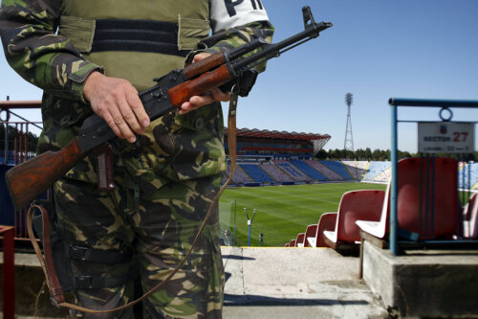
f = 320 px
Estimate the true distance between the camouflage trousers near x=143, y=246 and the rifle sling near x=46, y=231. [cm] No need to be exact. Just the number.
29
Give me the direct distance from the assault rifle near x=155, y=107 to the surface at x=209, y=244. [cm] No need to be exact. Just the number.
35
Need depth of the assault rifle near x=155, y=107 from the camera. [cm] No need to be exact. Just the number.
75
Please determine how far apart the surface at x=74, y=26 and the surface at x=195, y=137 are. [cm] No need to be exact. Just the number.
40
So how far away from us is the rifle sling near x=46, y=231 in this picture, in cm? No need to be exact. Just the number.
82
